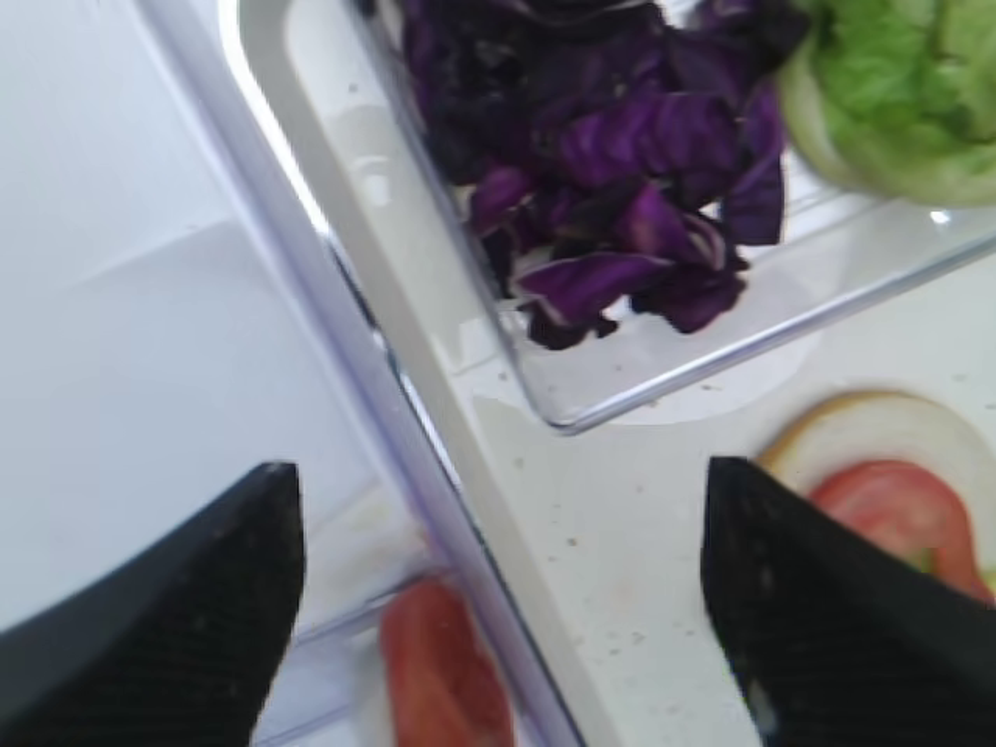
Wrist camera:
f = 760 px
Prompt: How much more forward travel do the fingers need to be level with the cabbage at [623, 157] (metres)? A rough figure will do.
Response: It's 0.10 m.

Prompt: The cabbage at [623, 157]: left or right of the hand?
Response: That's right.

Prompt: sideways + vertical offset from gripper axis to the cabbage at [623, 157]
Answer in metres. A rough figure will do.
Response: It's 0.03 m right and 0.04 m up.

